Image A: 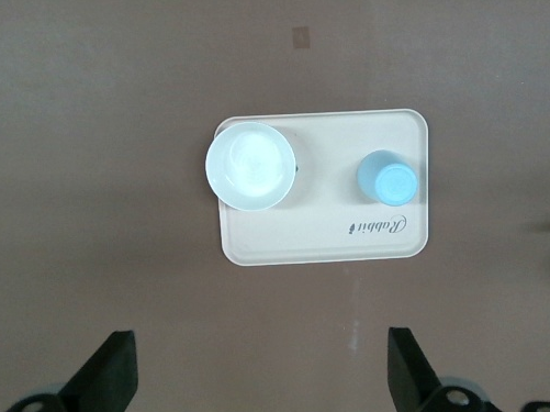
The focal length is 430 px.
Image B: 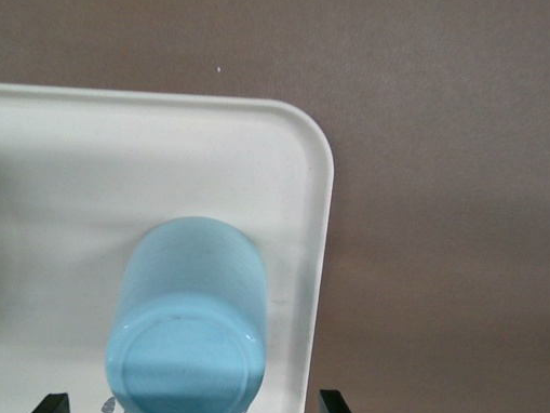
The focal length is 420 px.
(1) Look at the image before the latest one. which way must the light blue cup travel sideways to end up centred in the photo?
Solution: left
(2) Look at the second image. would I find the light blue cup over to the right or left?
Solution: left
